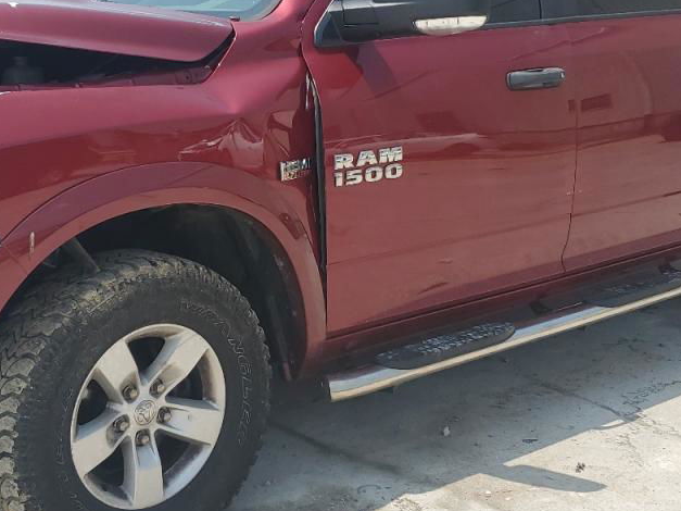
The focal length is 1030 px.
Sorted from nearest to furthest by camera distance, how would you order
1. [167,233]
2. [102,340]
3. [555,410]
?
[102,340]
[167,233]
[555,410]

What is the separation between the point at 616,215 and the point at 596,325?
4.19 feet

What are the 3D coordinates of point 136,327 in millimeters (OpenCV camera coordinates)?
(-515, 181, 2582)

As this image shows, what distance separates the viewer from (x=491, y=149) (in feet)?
10.9

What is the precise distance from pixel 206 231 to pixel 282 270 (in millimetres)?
269

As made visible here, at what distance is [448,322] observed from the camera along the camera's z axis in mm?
3506

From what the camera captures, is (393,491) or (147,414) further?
(393,491)

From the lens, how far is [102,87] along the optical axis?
8.40 feet

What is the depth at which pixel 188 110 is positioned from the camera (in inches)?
104

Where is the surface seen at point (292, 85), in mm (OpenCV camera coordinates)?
(-133, -472, 2848)

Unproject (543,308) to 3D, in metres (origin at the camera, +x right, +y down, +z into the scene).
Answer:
(0.75, 0.19, 3.90)

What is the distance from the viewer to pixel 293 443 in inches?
143

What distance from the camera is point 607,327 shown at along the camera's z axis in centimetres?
511

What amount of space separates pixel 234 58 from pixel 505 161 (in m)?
1.04

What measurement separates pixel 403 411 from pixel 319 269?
1.17 meters

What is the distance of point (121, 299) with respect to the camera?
99.5 inches

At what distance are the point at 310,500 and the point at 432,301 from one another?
0.74 metres

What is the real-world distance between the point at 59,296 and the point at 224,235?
655 millimetres

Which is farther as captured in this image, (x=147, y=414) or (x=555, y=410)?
(x=555, y=410)

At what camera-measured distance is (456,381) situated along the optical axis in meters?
4.28

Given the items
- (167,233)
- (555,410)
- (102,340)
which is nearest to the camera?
(102,340)

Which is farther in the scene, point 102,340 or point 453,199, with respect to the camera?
point 453,199

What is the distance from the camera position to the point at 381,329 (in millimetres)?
3279
